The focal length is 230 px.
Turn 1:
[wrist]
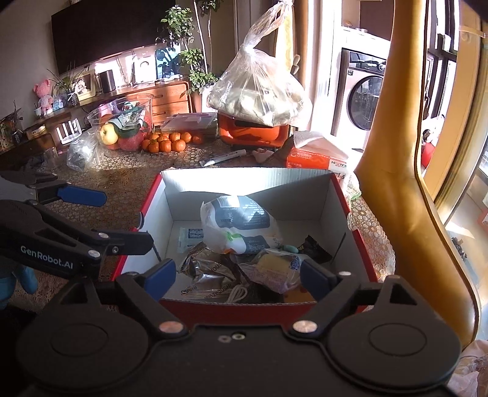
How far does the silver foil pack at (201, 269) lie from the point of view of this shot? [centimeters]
29.9 cm.
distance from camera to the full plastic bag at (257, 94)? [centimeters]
48.1 cm.
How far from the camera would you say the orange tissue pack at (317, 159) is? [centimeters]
42.7 cm.
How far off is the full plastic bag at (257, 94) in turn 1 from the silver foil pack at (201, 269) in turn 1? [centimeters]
40.3 cm.
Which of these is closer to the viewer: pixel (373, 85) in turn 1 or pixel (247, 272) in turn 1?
Pixel (247, 272) in turn 1.
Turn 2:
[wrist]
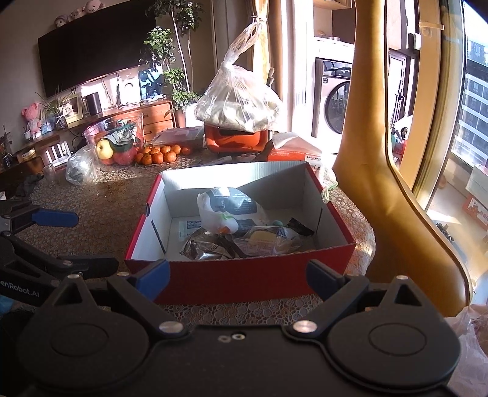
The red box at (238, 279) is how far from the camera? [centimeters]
26.7 cm.
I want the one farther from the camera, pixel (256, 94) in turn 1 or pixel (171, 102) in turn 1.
Pixel (171, 102) in turn 1.
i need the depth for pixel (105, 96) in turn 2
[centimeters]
170.6 cm.
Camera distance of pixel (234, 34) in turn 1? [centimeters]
139.8 cm.
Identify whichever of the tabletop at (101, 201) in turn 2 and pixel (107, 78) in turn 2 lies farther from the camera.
Pixel (107, 78) in turn 2.
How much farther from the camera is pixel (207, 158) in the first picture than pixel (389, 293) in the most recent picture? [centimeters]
52.5 cm.
